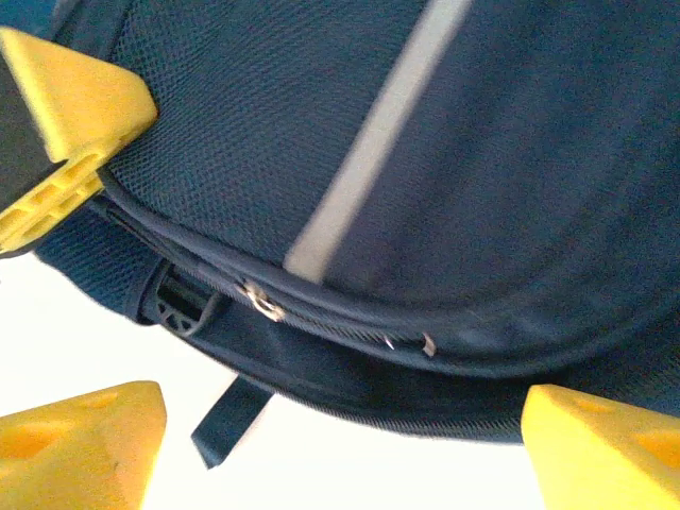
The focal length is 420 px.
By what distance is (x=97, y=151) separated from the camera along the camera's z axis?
12.1 cm

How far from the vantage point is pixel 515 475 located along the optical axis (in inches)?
8.16

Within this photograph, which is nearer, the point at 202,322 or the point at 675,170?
the point at 675,170

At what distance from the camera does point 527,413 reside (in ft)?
0.308

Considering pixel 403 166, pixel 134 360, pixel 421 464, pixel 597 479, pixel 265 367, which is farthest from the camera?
pixel 134 360

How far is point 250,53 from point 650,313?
13.7 cm

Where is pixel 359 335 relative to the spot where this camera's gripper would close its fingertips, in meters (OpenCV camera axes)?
(0.005, -0.010, 0.029)

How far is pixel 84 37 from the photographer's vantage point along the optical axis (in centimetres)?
15.2

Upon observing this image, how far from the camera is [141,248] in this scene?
7.58 inches

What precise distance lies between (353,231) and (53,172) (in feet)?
0.267

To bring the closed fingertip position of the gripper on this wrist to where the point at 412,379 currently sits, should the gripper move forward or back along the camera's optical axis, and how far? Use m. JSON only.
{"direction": "forward", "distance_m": 0.051}

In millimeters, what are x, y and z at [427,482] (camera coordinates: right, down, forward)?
(48, 122, 223)

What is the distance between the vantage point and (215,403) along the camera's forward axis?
0.271 m

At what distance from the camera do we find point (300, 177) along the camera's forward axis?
0.118m

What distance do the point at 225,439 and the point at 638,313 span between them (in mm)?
237

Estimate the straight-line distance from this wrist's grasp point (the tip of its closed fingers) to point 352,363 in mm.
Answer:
62

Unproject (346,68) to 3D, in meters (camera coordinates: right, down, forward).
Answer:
(0.003, -0.053, 0.118)

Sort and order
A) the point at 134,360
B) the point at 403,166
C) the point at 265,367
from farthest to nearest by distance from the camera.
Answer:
1. the point at 134,360
2. the point at 265,367
3. the point at 403,166

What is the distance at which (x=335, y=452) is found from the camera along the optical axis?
9.53 inches

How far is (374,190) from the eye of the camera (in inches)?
4.45

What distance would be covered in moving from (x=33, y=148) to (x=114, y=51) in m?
0.057

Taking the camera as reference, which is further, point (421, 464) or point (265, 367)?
point (421, 464)

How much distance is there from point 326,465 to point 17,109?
0.225 metres

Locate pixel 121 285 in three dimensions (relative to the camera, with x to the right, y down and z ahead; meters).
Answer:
(-0.102, 0.014, 0.195)

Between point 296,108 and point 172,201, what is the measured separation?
47mm

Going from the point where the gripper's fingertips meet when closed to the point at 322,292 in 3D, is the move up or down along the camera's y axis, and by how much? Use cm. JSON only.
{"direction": "up", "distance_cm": 2.3}
